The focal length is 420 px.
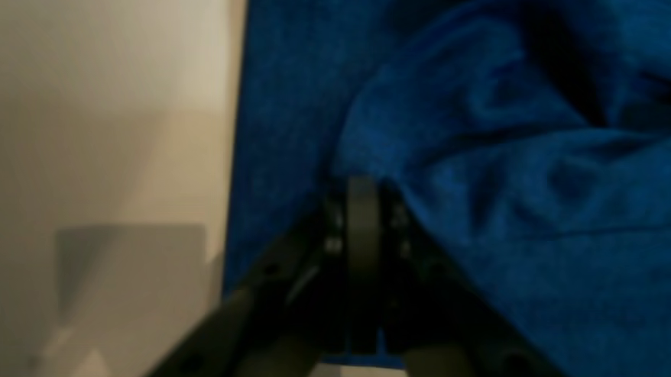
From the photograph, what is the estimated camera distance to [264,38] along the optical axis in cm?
12.8

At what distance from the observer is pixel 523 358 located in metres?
0.06

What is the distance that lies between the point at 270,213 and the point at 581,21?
4.32 inches

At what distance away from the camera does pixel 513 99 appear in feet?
0.43

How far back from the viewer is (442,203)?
0.437 feet

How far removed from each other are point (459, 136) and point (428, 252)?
5.8cm

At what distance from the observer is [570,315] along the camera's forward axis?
0.14m

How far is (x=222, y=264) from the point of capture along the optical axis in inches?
5.36

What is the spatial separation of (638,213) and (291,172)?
11.7 centimetres

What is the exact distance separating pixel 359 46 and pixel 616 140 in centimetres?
8.9

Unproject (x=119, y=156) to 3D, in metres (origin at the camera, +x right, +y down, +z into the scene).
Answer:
(-0.065, -0.009, 0.132)

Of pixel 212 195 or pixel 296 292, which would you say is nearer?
pixel 296 292

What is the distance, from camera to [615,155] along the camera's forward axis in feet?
0.43

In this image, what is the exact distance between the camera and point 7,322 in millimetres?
138

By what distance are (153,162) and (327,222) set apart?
0.211 ft

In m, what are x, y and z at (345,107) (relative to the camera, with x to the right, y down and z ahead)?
(0.003, -0.024, 0.131)

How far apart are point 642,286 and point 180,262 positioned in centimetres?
15.9

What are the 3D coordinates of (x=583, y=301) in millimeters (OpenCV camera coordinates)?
(88, 40, 139)

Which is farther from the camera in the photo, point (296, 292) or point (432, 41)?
point (432, 41)

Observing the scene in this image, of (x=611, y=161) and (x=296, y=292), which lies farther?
(x=611, y=161)

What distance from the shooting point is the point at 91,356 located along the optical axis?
5.49 inches
